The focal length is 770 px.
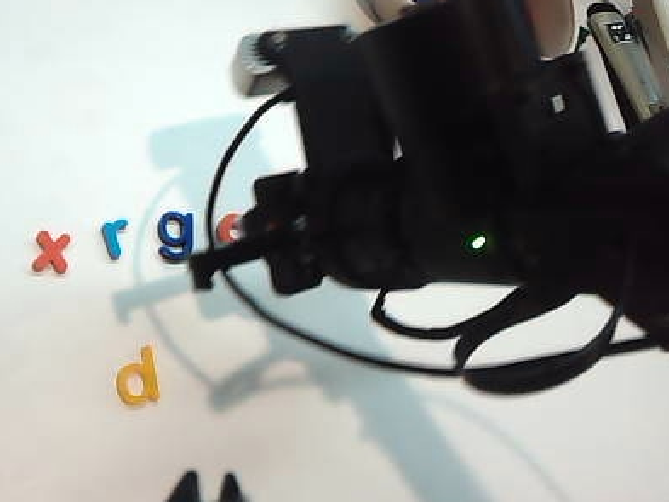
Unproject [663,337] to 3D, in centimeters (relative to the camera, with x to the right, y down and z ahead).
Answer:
(9.6, 2.5, 23.7)

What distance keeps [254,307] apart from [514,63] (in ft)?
0.927

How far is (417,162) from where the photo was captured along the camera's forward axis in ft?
0.905

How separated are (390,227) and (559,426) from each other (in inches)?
12.58

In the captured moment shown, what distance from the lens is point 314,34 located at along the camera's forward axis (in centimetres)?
35.9

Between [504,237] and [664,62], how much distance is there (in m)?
0.509

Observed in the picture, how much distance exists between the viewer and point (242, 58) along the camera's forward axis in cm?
34.9

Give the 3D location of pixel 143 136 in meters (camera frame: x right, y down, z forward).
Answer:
(-0.128, -0.076, 0.507)

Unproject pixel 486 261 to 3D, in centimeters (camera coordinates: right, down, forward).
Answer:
(5.4, 0.3, 28.0)

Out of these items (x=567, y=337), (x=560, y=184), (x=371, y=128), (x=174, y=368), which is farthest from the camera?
(x=567, y=337)

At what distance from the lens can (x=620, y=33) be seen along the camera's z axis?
0.733 metres

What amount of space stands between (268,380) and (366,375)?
0.070m

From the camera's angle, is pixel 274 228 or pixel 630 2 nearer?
pixel 274 228

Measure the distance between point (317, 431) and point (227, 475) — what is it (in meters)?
0.065

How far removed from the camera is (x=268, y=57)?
1.132 feet

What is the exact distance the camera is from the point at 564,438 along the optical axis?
22.62 inches

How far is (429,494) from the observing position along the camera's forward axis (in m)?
0.515

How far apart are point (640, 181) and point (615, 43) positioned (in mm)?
544

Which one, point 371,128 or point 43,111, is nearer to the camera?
point 371,128

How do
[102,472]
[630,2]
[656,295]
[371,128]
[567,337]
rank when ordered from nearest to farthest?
[656,295], [371,128], [102,472], [567,337], [630,2]

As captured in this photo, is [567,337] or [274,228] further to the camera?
[567,337]

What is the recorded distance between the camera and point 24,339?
1.432ft

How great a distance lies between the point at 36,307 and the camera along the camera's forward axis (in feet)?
1.459
